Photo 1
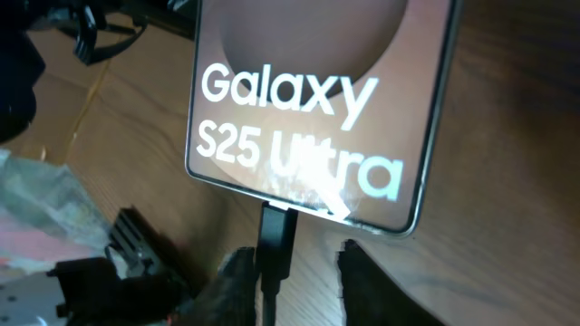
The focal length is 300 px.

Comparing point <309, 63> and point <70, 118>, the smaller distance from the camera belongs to point <309, 63>.
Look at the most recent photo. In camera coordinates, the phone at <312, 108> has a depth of 8 cm.
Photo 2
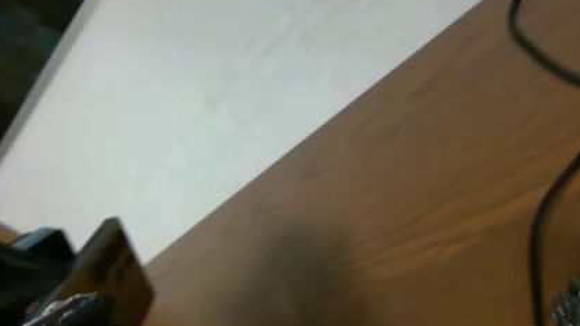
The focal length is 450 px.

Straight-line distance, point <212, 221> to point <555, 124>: 63 cm.
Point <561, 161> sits 29 cm from the camera.
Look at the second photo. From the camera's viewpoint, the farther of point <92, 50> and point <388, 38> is point <92, 50>.
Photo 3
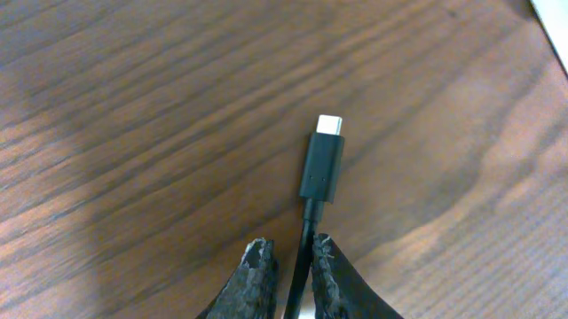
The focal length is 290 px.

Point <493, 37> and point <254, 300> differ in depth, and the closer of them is point <254, 300>.
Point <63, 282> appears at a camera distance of 9 cm.
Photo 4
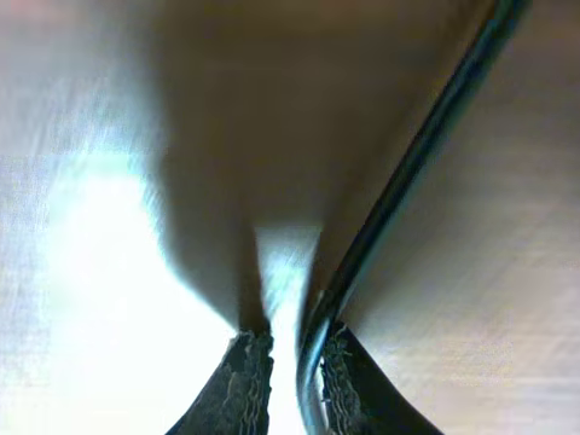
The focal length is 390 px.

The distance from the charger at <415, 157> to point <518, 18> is 3 cm.
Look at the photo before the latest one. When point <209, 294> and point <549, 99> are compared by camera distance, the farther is point <549, 99>.
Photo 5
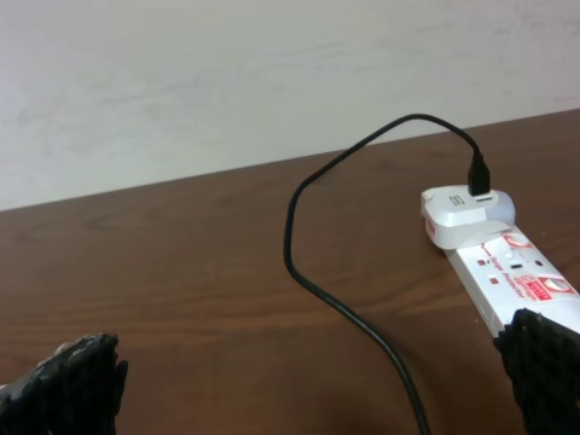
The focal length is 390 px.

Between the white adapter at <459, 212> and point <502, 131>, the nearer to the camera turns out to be the white adapter at <459, 212>.
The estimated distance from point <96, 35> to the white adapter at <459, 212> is 52 cm.
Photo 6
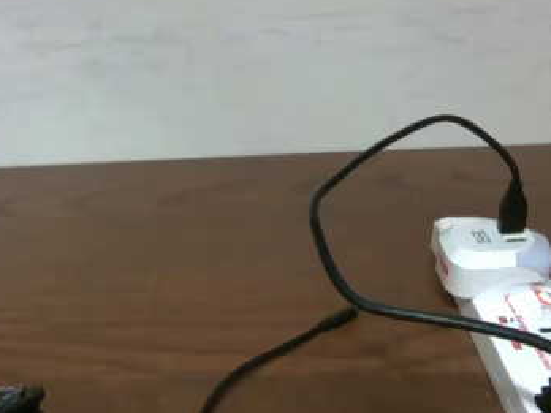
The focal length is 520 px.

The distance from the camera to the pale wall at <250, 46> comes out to 57 cm.
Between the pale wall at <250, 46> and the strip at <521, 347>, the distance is 41 cm.
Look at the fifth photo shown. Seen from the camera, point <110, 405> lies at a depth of 9 cm.
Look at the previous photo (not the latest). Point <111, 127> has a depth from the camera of 60 cm.
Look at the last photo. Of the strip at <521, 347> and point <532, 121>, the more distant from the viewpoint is point <532, 121>.
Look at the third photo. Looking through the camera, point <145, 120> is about 10 cm away.
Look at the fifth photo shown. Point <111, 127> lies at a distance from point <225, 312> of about 39 cm.
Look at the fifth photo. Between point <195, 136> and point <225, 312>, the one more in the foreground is point <225, 312>.
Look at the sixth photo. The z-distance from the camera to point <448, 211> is 49 cm.
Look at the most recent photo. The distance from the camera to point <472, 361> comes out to 32 cm.
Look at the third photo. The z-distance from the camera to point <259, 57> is 10 cm.
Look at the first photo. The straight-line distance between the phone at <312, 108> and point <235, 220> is 35 cm.
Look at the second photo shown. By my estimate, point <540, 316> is 24 cm from the camera.
